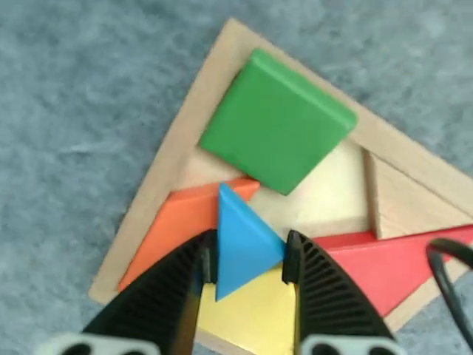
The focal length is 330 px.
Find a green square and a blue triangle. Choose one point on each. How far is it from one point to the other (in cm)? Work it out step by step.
Green square: at (278, 123), depth: about 9.4 cm
Blue triangle: at (238, 221), depth: about 11.0 cm
Gap across the image: about 3.2 cm
Depth gap = 11.0 - 9.4 = 1.6 cm
Distance = sqrt(gap across the image^2 + depth gap^2) = sqrt(3.2^2 + 1.6^2) = 3.6 cm
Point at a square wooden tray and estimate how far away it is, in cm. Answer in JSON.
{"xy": [222, 52], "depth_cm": 9.2}
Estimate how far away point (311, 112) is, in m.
0.091
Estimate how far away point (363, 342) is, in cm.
7.4
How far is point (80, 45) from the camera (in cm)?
9.6
